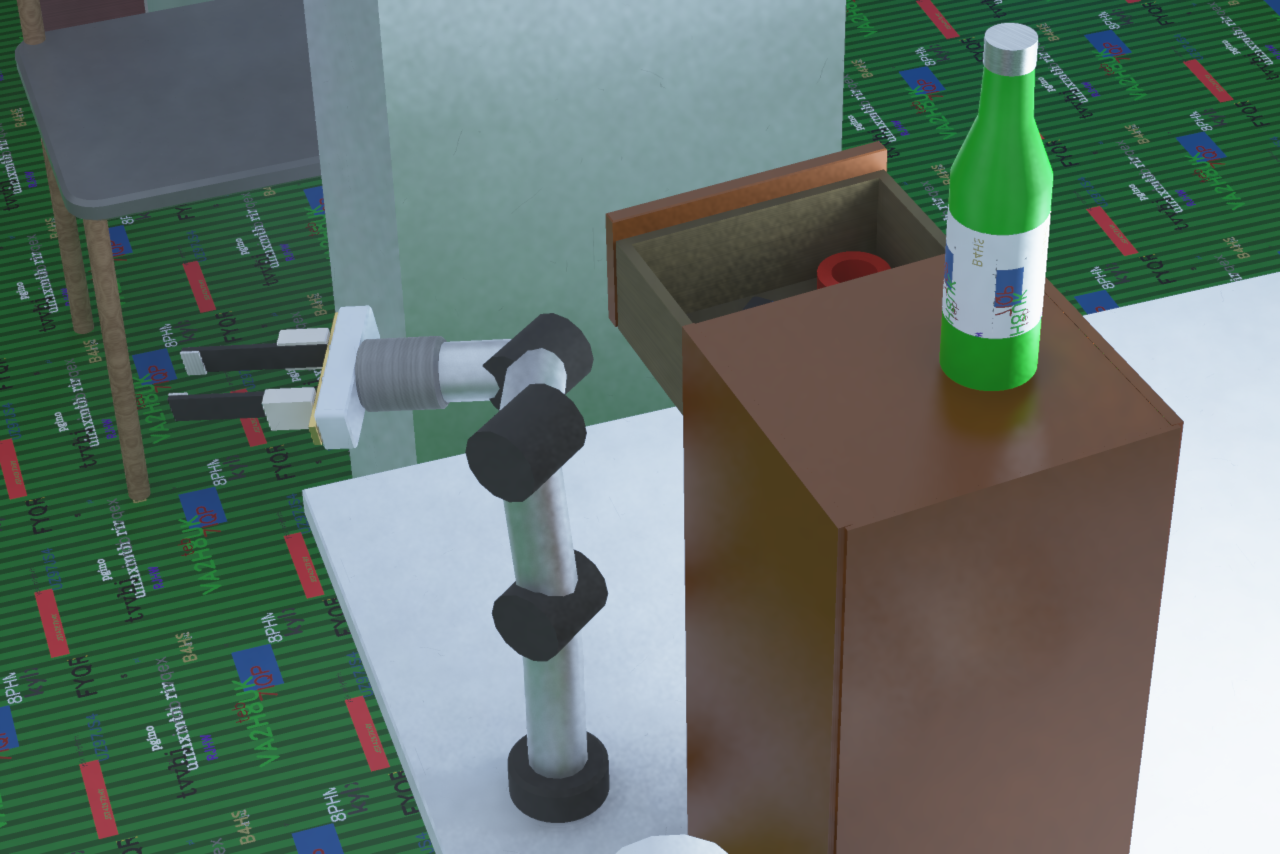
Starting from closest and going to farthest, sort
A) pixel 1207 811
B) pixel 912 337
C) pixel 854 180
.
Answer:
pixel 912 337, pixel 854 180, pixel 1207 811

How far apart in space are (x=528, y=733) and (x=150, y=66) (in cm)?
173.1

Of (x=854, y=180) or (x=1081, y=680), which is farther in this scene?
(x=854, y=180)

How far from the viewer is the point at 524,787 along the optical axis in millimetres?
2177

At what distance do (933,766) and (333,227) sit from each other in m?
1.683

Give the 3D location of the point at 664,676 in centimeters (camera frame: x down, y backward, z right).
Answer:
(19.8, -231.4, 1.9)

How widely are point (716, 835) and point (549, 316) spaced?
16.05 inches

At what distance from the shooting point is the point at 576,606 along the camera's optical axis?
2.077 m

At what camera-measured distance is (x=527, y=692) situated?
2140mm

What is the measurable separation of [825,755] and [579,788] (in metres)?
0.418

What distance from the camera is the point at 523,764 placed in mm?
2191

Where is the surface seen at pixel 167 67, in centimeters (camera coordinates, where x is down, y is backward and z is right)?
(-45.3, -366.5, -59.5)

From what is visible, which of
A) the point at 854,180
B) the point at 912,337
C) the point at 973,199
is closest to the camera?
the point at 973,199

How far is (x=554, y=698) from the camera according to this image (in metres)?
2.127

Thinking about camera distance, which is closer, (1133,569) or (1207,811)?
(1133,569)

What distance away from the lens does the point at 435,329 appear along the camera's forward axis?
3055 mm

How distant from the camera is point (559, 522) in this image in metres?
2.038

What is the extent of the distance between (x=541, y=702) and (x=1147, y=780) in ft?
1.545

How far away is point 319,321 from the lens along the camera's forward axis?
4.013 metres

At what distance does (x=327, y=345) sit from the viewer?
2205 mm

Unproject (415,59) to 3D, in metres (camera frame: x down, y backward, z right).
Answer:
(-0.360, -2.850, -0.220)

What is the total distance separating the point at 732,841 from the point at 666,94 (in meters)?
1.144
